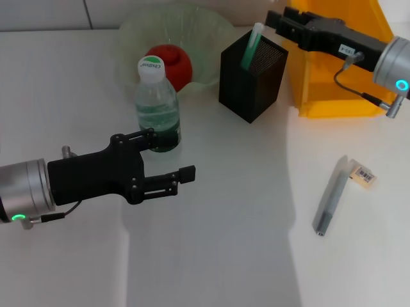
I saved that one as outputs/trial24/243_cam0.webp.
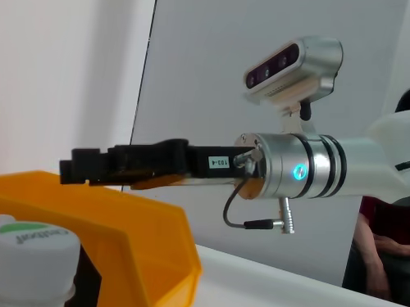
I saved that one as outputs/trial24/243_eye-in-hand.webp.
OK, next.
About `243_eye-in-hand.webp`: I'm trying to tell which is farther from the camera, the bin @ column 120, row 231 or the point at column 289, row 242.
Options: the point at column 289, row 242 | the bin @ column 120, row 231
the point at column 289, row 242

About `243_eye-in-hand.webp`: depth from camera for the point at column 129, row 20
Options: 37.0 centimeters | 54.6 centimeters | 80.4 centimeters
80.4 centimeters

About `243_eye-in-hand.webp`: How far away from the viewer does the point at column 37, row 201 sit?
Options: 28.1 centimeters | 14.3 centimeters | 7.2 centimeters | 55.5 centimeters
55.5 centimeters

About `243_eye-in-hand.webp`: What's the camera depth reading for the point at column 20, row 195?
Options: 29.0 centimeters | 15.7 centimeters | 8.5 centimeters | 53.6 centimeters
53.6 centimeters

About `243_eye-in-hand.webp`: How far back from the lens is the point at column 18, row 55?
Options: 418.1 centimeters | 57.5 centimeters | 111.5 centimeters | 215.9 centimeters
57.5 centimeters

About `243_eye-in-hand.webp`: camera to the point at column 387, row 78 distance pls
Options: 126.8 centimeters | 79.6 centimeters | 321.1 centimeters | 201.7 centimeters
79.6 centimeters

